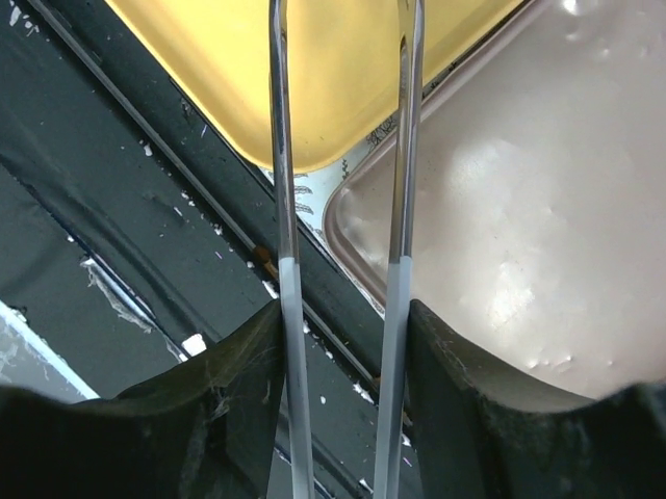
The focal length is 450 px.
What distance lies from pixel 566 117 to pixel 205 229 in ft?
0.565

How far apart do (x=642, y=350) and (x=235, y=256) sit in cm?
20.5

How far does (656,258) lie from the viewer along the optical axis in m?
0.200

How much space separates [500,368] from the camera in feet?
0.282

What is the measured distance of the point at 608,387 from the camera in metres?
0.220

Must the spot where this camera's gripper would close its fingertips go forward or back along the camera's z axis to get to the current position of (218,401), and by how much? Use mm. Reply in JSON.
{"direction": "back", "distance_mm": 79}

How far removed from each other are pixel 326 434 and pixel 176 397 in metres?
0.193

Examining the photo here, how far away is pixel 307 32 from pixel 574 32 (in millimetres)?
111

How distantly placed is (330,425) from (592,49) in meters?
0.218

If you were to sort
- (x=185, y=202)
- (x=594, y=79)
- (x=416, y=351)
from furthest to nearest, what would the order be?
(x=185, y=202) → (x=594, y=79) → (x=416, y=351)

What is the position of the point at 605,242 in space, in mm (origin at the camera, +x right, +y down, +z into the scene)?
(125, -3, 201)

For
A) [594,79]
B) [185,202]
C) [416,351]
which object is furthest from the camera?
[185,202]

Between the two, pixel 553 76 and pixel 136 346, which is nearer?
pixel 553 76

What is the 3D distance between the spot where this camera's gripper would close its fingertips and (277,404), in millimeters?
40

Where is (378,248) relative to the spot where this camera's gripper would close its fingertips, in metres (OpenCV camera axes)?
(0.018, -0.020, 0.066)

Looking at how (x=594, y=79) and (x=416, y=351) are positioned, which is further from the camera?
(x=594, y=79)

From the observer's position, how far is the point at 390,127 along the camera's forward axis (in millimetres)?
198

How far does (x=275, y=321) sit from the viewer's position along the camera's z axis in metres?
0.121

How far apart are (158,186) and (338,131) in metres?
0.091

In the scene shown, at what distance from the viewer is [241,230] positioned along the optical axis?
0.227 m

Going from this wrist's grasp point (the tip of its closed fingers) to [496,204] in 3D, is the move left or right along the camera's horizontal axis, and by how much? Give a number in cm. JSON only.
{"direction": "right", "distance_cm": 7.0}

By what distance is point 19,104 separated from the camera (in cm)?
21.5

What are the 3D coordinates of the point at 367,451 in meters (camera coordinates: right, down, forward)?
(0.019, 0.112, 0.245)

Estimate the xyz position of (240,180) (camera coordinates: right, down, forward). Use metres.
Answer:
(-0.045, -0.034, 0.221)

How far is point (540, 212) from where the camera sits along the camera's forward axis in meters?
0.201

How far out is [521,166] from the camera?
197mm
